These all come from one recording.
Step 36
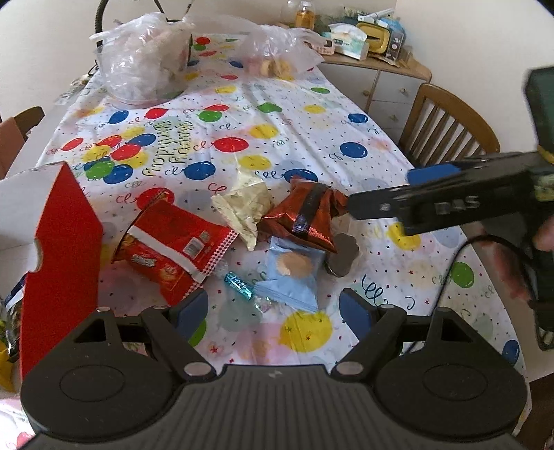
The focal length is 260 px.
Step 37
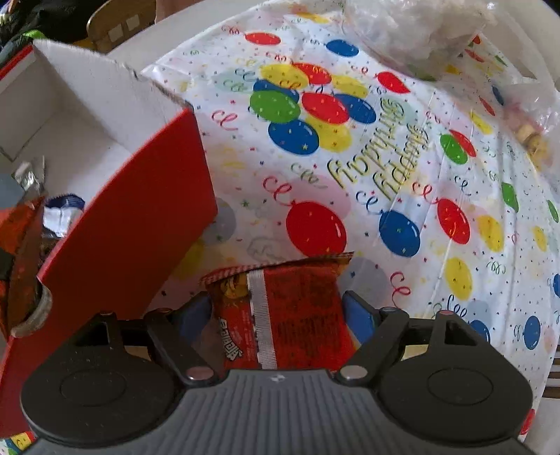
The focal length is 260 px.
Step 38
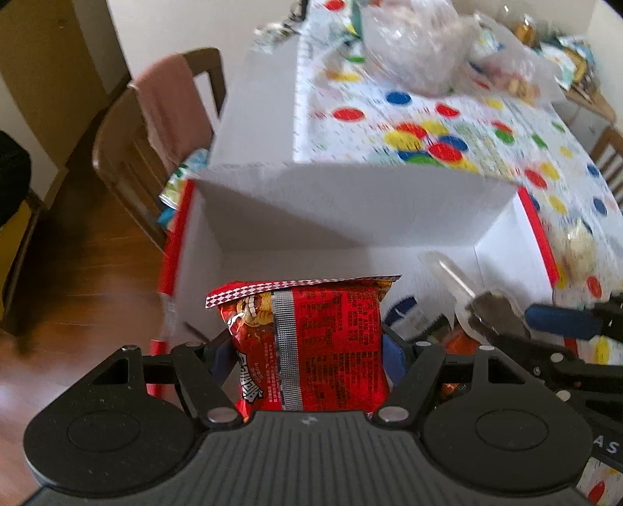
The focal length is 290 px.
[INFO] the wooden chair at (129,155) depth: 43 cm
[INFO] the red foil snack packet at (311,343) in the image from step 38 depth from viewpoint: 10 cm
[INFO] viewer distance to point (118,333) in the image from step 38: 92 cm
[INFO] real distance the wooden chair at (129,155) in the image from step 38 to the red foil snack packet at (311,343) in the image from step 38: 50 cm
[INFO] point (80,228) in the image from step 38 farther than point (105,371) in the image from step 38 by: 107 cm
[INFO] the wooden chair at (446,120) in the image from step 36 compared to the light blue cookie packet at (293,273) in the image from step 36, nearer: the light blue cookie packet
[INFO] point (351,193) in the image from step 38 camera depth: 21 cm
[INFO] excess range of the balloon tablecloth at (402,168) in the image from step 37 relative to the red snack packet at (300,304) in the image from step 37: 9 cm
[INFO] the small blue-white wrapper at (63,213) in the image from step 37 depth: 15 cm
